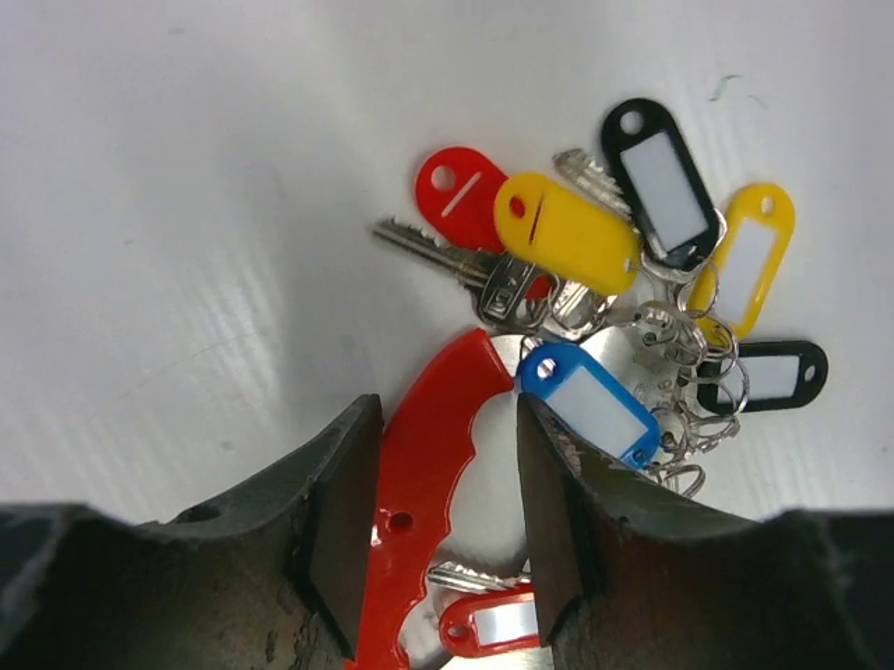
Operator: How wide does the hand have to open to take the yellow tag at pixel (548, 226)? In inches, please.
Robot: Best guess: 0.8 in.
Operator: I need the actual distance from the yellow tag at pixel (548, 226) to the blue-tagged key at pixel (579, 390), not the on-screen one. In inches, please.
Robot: I get 1.8 in.
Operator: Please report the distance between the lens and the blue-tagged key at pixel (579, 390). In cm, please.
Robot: Around 15.2 cm.
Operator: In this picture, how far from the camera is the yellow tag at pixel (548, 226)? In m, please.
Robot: Roughly 0.142 m from the viewpoint.
